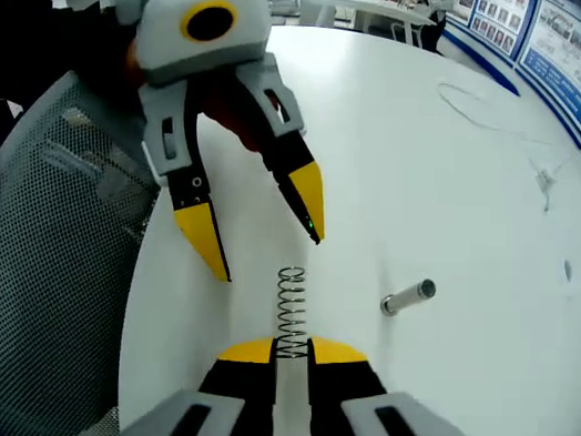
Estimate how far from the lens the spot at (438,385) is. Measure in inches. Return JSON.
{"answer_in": 4.9}
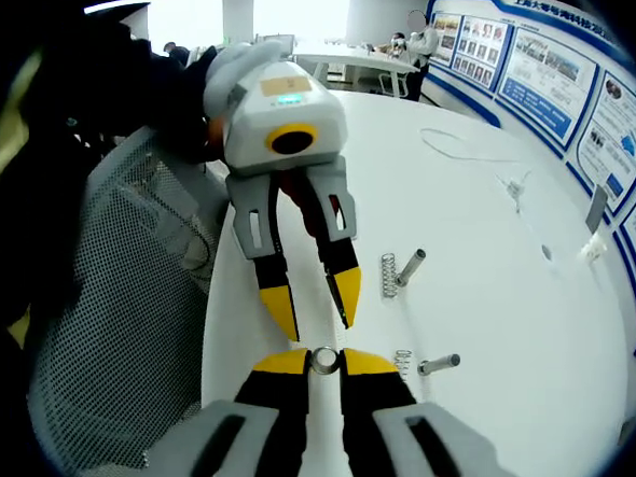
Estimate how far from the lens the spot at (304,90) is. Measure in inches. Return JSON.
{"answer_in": 3.8}
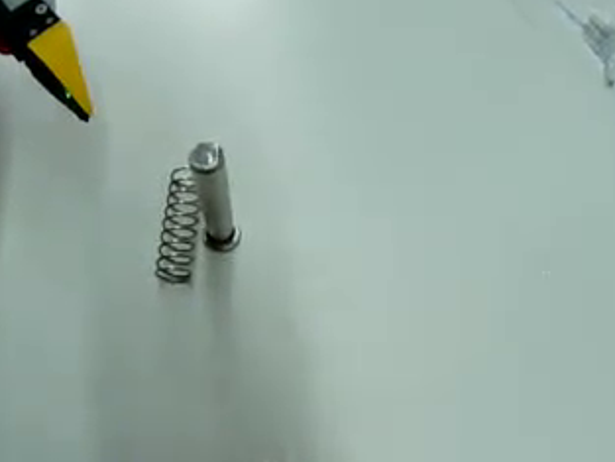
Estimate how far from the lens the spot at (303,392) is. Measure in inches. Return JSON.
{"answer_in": 6.1}
